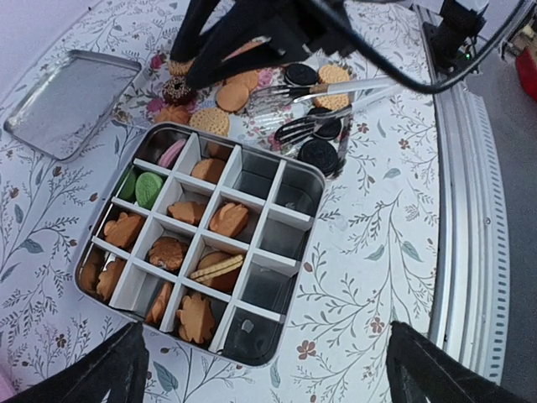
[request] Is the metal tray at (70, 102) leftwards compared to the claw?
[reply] Yes
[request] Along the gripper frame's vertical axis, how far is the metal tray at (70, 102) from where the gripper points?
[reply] 2.7 inches up.
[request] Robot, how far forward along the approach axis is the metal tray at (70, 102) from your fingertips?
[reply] Approximately 11.7 inches.
